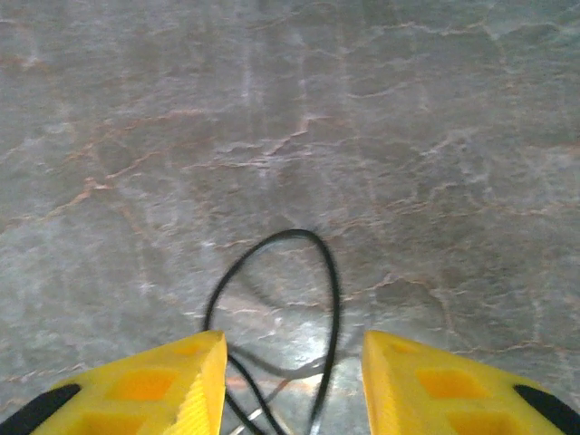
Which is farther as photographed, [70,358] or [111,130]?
[70,358]

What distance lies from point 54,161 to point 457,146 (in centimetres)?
17.3

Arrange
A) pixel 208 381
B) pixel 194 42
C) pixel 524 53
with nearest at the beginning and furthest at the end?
pixel 208 381, pixel 524 53, pixel 194 42

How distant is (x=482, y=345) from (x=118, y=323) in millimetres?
149

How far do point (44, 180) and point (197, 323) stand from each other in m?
0.104

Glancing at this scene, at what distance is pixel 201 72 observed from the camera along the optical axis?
133 mm

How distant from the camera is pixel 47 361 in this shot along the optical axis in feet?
0.601

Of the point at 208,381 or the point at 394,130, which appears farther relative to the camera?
the point at 394,130

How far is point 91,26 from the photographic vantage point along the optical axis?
0.492ft

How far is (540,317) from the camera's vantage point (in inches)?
3.99

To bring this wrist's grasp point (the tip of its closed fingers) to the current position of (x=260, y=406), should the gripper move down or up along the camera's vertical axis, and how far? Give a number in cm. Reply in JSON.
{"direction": "down", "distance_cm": 4.0}

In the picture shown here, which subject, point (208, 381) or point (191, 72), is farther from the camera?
point (191, 72)

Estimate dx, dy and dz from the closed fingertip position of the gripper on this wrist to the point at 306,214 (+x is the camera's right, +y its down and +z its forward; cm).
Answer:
(0.4, -3.5, 3.0)

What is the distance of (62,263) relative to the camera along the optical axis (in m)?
0.171

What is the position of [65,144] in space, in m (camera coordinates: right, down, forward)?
(-0.105, -0.032, 0.162)

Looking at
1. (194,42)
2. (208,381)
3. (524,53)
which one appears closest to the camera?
(208,381)

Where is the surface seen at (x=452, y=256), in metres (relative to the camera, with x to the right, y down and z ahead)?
(0.049, 0.013, 0.108)

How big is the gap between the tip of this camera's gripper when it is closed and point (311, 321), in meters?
0.034

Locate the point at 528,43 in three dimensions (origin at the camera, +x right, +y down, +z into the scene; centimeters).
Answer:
(6.4, -4.7, 9.6)

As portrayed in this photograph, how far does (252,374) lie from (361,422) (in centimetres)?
4.4

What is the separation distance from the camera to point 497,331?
10.6 centimetres

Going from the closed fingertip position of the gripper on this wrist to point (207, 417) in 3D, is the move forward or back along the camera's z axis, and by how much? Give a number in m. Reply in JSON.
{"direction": "back", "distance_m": 0.018}

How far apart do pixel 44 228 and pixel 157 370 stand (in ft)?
0.469

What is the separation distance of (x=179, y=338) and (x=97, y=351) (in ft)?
0.169

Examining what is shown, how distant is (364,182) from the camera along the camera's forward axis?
115mm

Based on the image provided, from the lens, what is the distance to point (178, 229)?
0.473ft

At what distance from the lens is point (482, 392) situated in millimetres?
63
